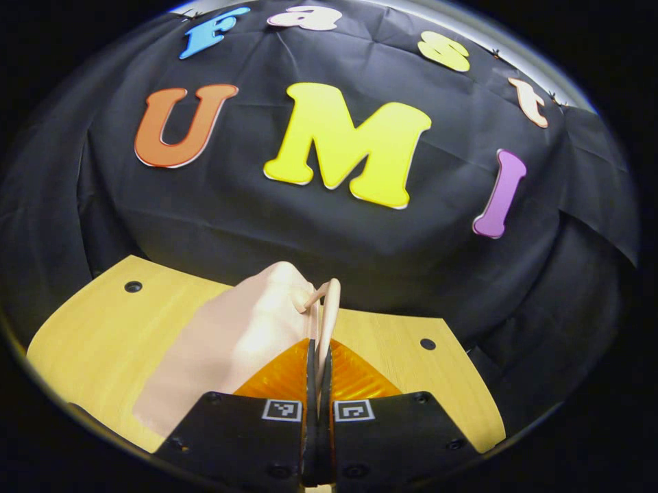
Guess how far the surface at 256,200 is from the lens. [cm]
Somewhere near 46.5 cm.

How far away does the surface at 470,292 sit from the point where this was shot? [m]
Close to 0.595 m.

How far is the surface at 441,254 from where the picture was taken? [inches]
I'd estimate 21.1 in.

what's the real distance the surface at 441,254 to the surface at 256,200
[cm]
My estimate is 49.9 cm.

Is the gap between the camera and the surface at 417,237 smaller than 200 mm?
no

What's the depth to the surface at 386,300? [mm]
Maybe 588 mm.

